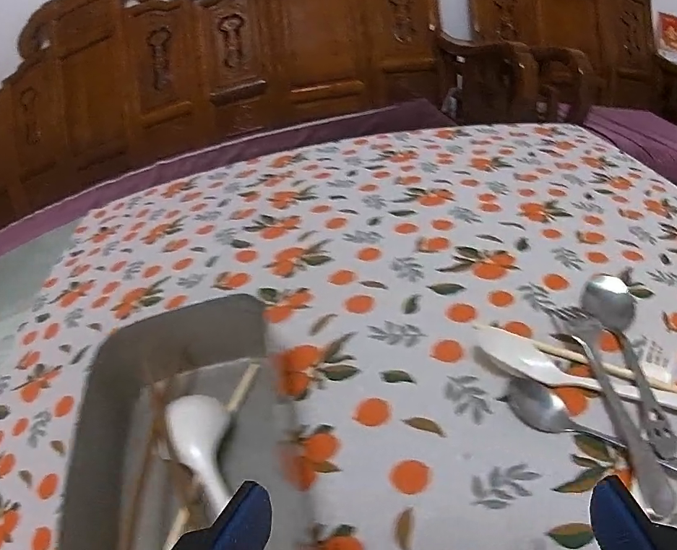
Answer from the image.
<question>Who's closer to the camera, the surface at x=420, y=233 or the surface at x=659, y=491?</question>
<answer>the surface at x=659, y=491</answer>
<question>how far between the surface at x=282, y=342 and the surface at x=449, y=89
Don't use digits.</question>
<answer>one hundred six centimetres</answer>
<question>Let me know the depth of the surface at x=97, y=272. Don't use digits.</question>
<answer>forty-seven centimetres</answer>
<question>what's the real distance the surface at x=420, y=233 to the surface at x=659, y=491
Don't use digits.</question>
<answer>thirty centimetres</answer>
<question>Could you estimate how far the surface at x=282, y=342 is from the camera? Don't use digits.</question>
<answer>thirty-one centimetres</answer>
<question>How distant is the surface at x=634, y=426 from the surface at x=97, y=272? Don't use digits.</question>
<answer>fifty-three centimetres</answer>
<question>Of the two, the surface at x=634, y=426 and the surface at x=364, y=118, which is closest to the camera?</question>
<answer>the surface at x=634, y=426</answer>
